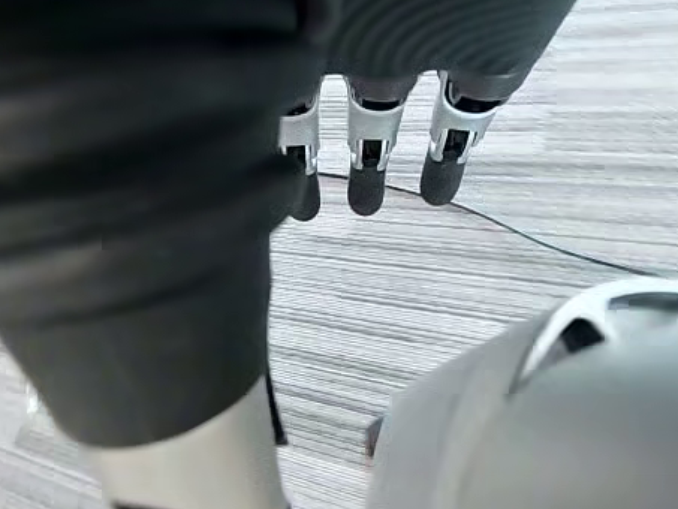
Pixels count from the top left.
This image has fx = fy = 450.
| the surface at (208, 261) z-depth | 6.0 cm |
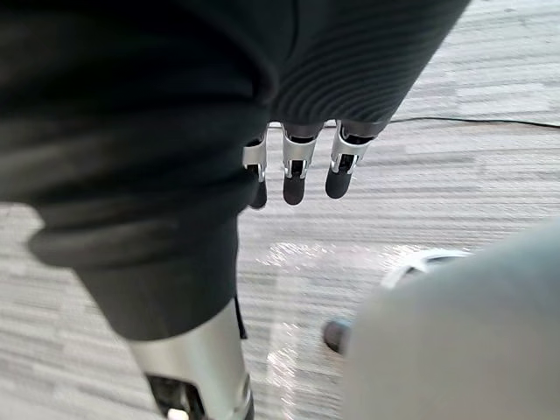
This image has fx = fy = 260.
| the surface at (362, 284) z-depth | 51.5 cm |
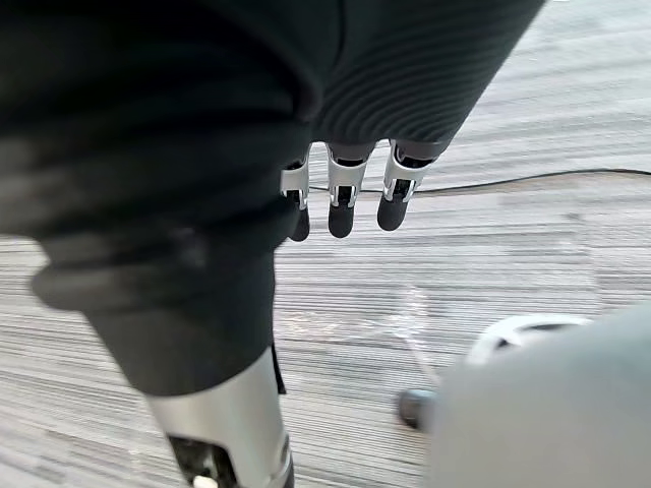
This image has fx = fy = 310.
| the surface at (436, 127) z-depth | 9.6 cm |
